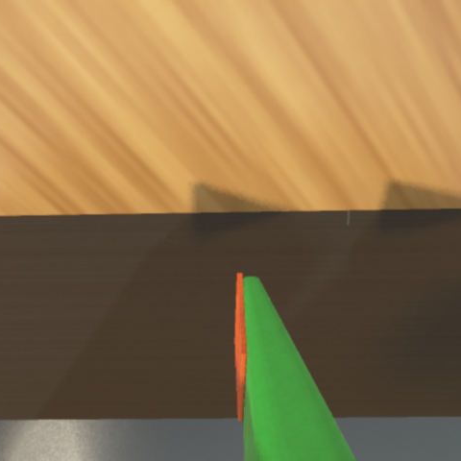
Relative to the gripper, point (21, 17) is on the left.
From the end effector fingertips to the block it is 32 mm.
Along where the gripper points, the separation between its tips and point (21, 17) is 60 mm.
